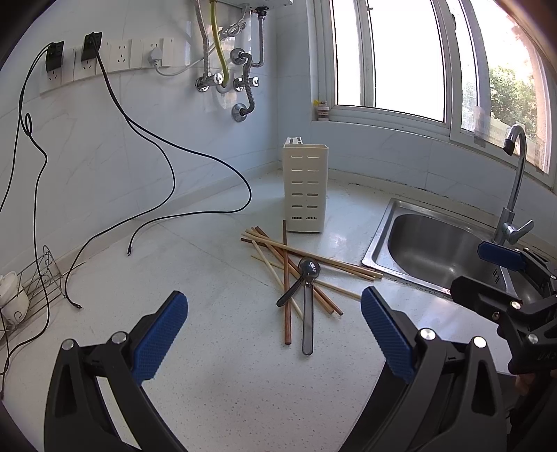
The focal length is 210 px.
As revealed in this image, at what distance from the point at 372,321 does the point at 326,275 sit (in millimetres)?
228

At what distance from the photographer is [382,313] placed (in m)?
0.083

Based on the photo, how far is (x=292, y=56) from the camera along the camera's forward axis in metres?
0.608

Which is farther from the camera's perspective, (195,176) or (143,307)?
(195,176)

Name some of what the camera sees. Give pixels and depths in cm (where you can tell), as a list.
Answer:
- steel sink (435, 250): 51.6 cm
- cream slotted utensil holder (305, 184): 37.0 cm
- tap (515, 188)

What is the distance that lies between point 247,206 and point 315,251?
24.8 centimetres

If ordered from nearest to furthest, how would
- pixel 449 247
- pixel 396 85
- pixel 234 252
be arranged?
pixel 234 252 < pixel 449 247 < pixel 396 85

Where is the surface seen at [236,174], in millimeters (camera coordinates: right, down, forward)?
(-134, -202, 702)

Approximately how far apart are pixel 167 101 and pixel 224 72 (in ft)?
0.616

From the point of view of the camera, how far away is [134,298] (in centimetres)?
27.1

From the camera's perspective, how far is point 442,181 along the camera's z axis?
521 mm

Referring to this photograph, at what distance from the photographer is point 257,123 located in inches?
27.59

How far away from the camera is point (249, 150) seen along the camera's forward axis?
0.717m

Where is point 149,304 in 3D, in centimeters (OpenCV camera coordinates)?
(-18.5, 10.5, 26.3)

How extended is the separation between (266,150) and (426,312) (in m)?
0.752

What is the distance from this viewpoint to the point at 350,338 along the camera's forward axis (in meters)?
0.218

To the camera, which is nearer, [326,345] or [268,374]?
[268,374]

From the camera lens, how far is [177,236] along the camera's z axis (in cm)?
42.6
